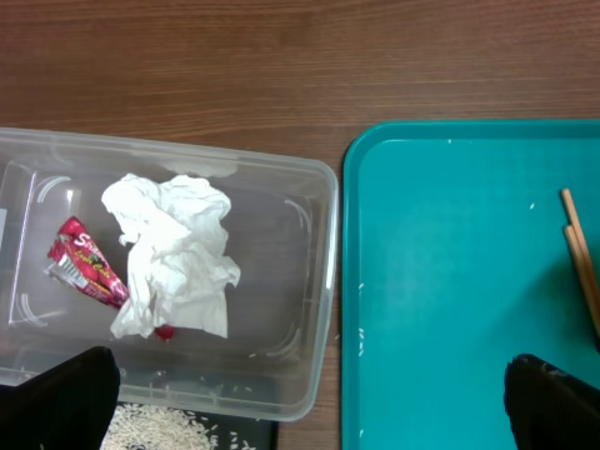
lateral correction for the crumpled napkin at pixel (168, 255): left
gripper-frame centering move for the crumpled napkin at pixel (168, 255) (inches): left by 4.6 and down by 3.6
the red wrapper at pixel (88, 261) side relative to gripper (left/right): left
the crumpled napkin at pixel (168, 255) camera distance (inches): 12.8
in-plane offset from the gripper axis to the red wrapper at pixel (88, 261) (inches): left by 7.7 and down by 4.4
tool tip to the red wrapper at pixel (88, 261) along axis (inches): 9.1
